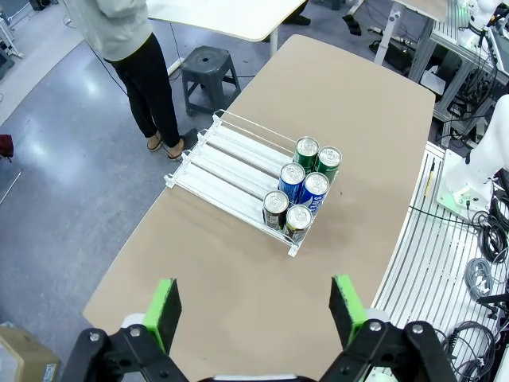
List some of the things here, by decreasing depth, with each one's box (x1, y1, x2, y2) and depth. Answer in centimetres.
1. gray plastic stool: [181, 46, 241, 115]; 158.5 cm
2. white table: [147, 0, 305, 57]; 106.0 cm
3. white wire rack: [165, 110, 305, 257]; 74.9 cm
4. white wire rack: [372, 142, 499, 368]; 73.9 cm
5. green soda can: [293, 137, 319, 174]; 61.0 cm
6. white table: [84, 35, 434, 380]; 61.0 cm
7. green soda can: [315, 146, 342, 184]; 59.6 cm
8. blue soda can: [278, 163, 305, 205]; 58.1 cm
9. blue soda can: [299, 172, 330, 215]; 57.2 cm

